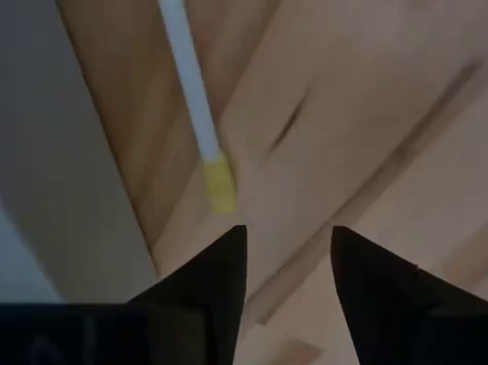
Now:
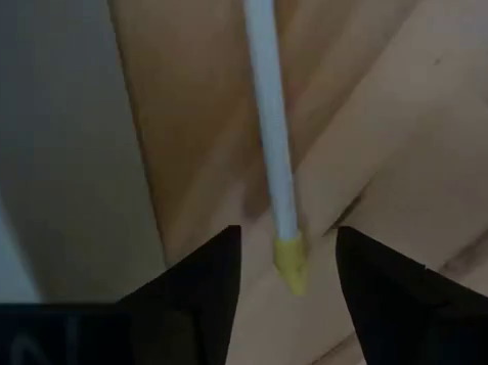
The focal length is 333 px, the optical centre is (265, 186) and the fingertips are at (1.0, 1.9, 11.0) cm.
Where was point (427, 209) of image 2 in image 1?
[359, 116]
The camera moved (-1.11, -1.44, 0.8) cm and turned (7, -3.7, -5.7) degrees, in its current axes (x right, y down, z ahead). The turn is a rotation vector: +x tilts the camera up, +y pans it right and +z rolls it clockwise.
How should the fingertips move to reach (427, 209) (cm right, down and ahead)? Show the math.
Match in image 1: (359, 116)
Lens distortion: small
Without the rotation = (359, 116) rotated by (-7, 3.7, 5.7) degrees = (385, 167)
Disparity in x = 385 - 427 = -42 px
Pixels from centre = 385 - 265 = 120 px
Depth = (focal length × move right - pixels from centre × move ahead) / disparity = (333 × (-1.11) - 120 × 0.8) / (-42) = (-369.63 - 96) / (-42) = -465.63 / (-42) = 11.1 cm
Right of the camera = (x - centre x) × depth / focal length = (427 - 265) × 11.1 / 333 = 5.4 cm
Down from the camera = (y - centre y) × depth / focal length = (209 - 186) × 11.1 / 333 = 0.8 cm
Offset = (right, down, depth) - fingertips = (5.4, 0.8, 11.1) - (1.0, 1.9, 11.0) = (4.4, -1.1, 0.1) cm
Between the fingers? maybe
